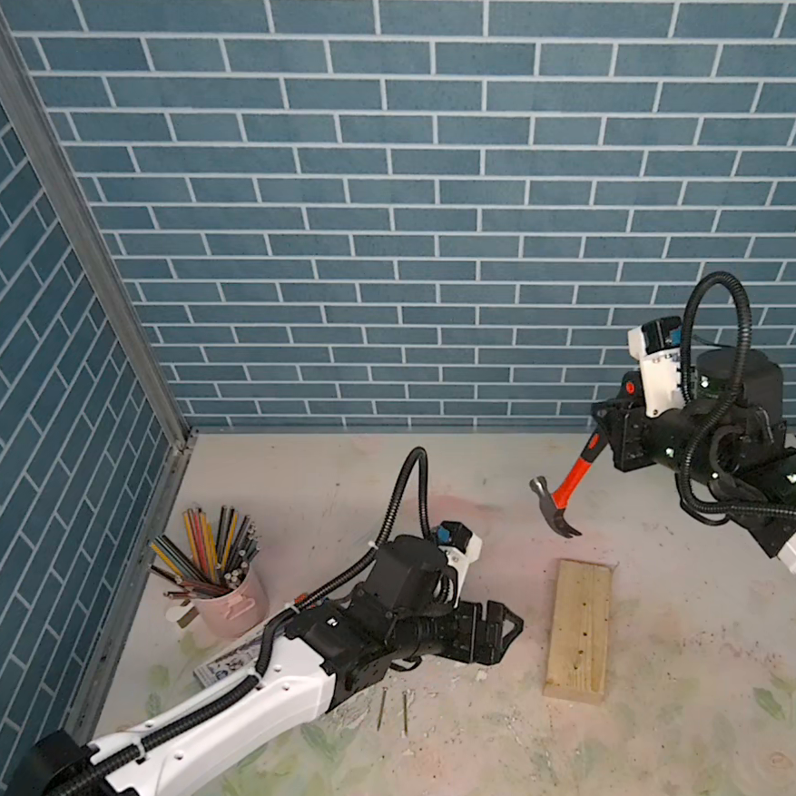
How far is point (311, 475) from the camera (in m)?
1.17
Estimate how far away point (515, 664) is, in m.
0.95
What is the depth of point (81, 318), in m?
0.98
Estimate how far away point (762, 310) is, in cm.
108.3
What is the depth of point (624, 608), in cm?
100.3
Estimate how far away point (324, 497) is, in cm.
113.0
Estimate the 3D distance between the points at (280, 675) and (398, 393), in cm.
74.5
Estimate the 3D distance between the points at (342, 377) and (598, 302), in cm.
45.7
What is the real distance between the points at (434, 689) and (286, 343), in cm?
61.8
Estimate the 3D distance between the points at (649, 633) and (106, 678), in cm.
78.1
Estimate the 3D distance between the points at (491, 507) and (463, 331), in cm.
29.6
